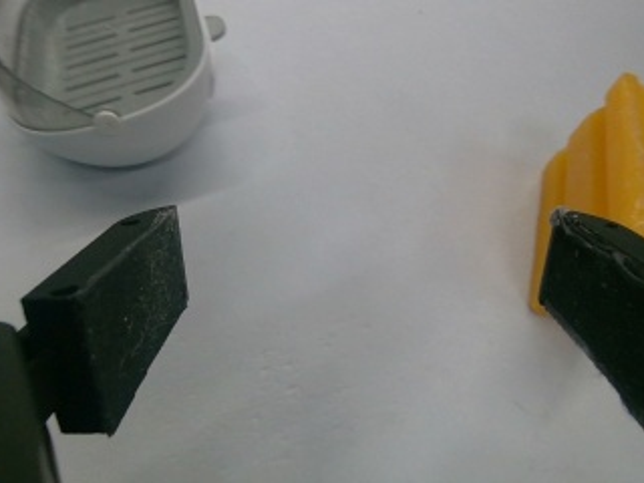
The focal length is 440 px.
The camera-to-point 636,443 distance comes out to 7 inches.
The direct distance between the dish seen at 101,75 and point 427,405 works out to 8 inches.
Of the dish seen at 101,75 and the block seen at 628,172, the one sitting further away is the dish.
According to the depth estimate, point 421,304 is 8 inches from the camera.
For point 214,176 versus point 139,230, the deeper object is point 214,176.
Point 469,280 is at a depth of 8 inches.
